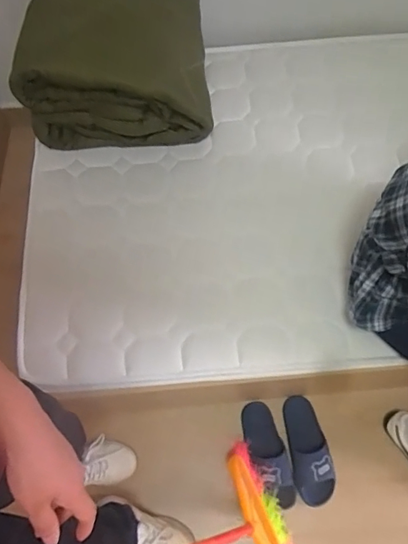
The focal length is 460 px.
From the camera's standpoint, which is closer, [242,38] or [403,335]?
[403,335]

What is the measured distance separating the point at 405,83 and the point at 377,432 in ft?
3.612

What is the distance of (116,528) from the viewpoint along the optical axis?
1.086m

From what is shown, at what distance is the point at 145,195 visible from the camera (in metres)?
1.309

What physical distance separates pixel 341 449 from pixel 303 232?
0.668 meters

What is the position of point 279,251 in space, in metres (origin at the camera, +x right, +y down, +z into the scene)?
(0.207, -0.057, 1.250)

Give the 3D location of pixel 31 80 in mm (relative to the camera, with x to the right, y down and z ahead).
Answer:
(-414, -461, 1077)

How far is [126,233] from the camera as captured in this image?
4.128 ft

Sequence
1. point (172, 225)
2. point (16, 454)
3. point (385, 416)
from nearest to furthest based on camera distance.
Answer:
point (16, 454), point (172, 225), point (385, 416)

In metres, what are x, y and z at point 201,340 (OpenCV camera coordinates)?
(-0.006, 0.164, 1.106)

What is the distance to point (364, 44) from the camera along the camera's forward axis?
1531 millimetres

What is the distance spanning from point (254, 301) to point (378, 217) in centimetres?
38.1

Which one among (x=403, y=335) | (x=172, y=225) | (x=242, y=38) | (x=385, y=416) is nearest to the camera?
(x=403, y=335)

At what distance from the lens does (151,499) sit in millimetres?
1313

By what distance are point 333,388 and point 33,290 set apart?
3.041 feet

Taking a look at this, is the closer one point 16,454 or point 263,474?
point 16,454

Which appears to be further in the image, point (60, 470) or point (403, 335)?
point (403, 335)

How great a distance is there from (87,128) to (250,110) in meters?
0.511

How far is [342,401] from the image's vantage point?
140.8cm

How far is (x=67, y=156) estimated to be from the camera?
135.7 centimetres

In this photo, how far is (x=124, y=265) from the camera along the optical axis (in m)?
1.217

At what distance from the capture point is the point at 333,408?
1.411 metres

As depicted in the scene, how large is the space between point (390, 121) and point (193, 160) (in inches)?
25.63
